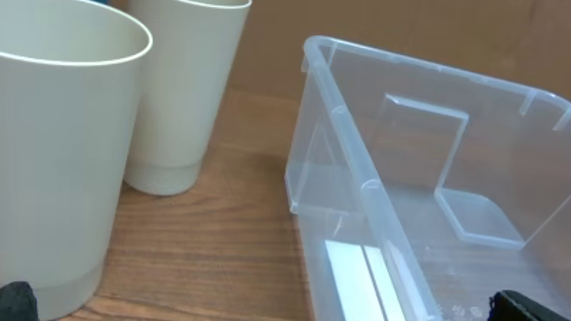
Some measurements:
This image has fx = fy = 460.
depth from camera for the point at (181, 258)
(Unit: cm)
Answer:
Its depth is about 33.1 cm.
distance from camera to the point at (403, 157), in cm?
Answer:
It's about 46.3 cm away.
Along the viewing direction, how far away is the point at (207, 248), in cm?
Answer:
It's 34.7 cm away.
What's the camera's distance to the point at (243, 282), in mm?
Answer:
330 mm from the camera.
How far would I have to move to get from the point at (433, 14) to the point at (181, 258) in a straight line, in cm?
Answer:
I'd say 44.8 cm.
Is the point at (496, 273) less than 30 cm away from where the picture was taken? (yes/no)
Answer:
no
